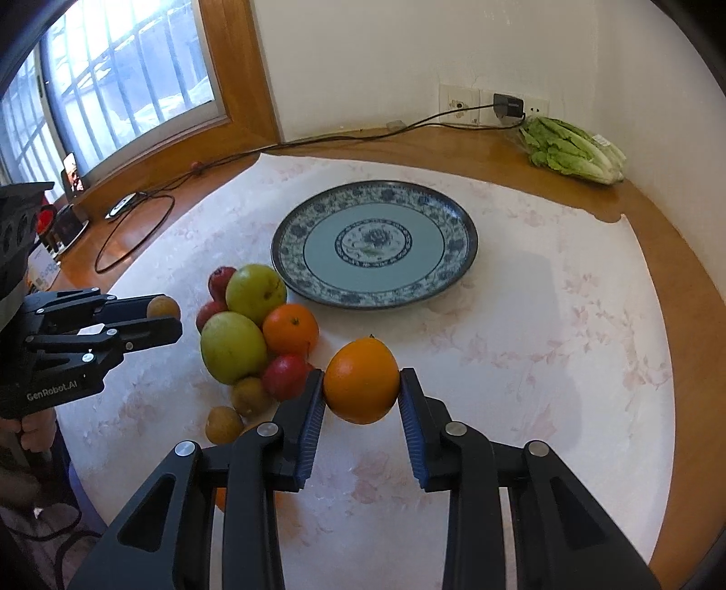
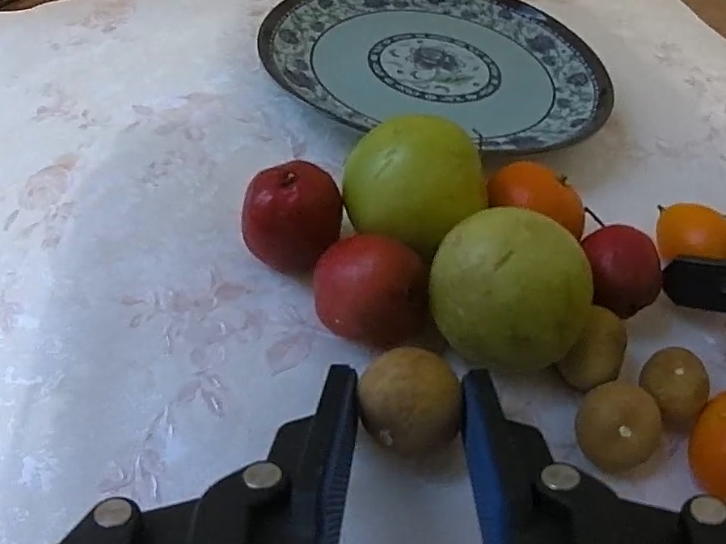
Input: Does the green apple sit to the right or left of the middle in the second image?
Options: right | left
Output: right
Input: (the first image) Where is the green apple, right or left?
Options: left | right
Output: left
